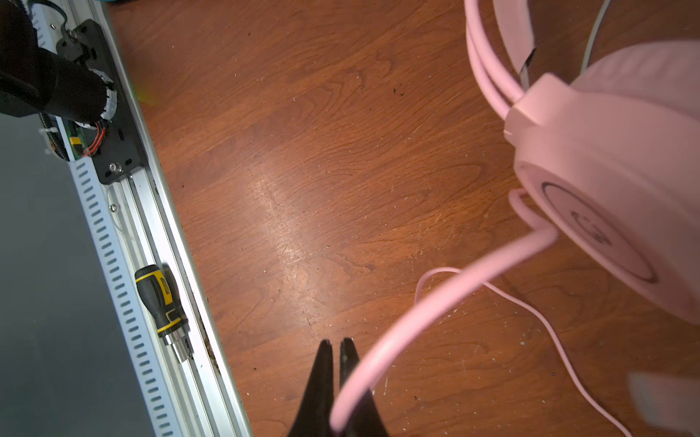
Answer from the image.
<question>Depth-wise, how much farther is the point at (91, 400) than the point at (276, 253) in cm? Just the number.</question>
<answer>4.9</answer>
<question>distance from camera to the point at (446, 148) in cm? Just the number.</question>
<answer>25.2</answer>
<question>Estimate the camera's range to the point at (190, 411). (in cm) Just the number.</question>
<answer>31.1</answer>
